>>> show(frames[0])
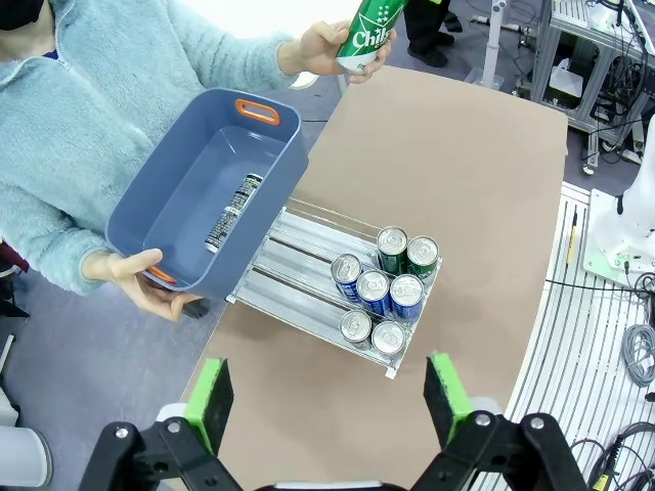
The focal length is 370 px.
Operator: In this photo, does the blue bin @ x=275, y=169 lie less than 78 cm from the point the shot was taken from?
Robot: Yep
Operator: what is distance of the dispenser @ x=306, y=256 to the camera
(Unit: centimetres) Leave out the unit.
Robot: 76.2
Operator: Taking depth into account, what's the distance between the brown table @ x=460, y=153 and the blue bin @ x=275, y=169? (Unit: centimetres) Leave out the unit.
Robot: 51.8
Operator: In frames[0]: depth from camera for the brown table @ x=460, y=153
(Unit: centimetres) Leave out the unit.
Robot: 79.8
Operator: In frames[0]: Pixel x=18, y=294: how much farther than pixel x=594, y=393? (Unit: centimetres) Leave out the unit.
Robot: 141.4
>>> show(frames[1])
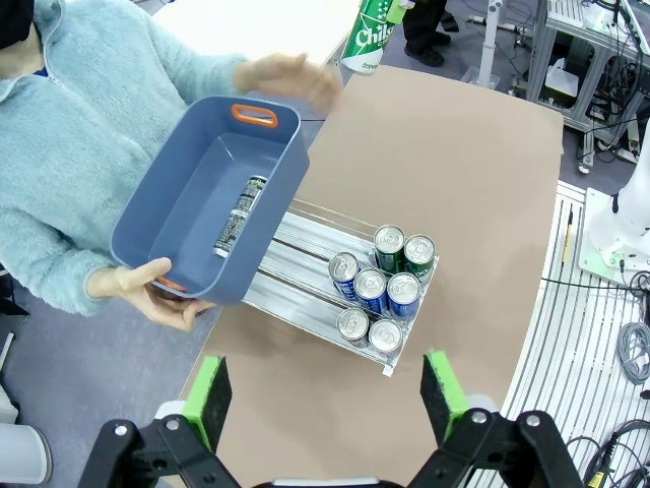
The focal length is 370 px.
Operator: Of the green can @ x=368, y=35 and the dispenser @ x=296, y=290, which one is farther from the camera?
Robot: dispenser
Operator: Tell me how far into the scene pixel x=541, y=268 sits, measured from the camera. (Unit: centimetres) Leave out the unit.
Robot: 65.8
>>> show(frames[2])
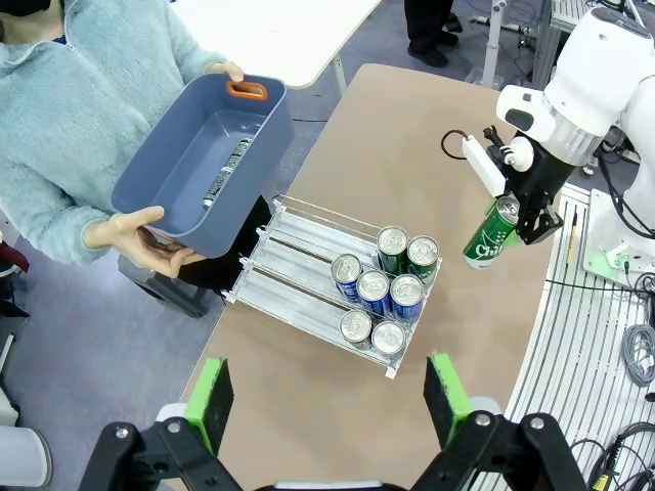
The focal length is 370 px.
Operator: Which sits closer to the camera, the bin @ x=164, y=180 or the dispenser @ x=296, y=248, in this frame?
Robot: bin
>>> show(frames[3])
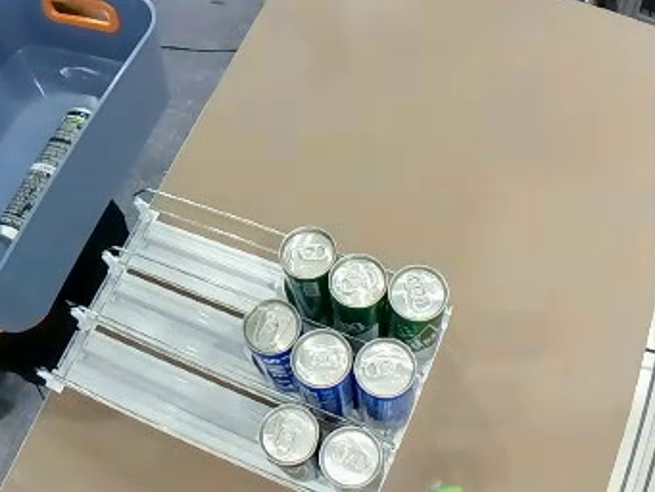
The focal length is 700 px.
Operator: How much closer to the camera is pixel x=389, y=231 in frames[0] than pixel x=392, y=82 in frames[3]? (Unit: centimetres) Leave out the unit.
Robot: 26.8
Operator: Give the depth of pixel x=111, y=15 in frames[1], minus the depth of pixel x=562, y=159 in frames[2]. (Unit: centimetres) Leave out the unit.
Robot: 12.5
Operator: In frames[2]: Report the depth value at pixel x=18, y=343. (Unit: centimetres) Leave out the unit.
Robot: 188.3
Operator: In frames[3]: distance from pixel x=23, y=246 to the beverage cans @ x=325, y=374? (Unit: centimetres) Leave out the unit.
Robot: 26.1
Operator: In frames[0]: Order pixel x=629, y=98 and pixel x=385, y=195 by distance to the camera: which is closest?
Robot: pixel x=385, y=195
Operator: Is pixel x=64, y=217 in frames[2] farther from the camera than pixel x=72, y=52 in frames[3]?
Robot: Nope
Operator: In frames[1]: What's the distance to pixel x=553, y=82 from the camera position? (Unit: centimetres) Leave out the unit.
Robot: 158.3
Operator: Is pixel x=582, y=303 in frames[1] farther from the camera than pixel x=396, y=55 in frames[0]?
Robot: Nope
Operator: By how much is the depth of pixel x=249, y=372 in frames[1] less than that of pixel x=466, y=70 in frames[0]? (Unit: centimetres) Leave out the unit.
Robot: 138.4
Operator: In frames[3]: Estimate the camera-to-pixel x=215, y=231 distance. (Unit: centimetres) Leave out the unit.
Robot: 79.0
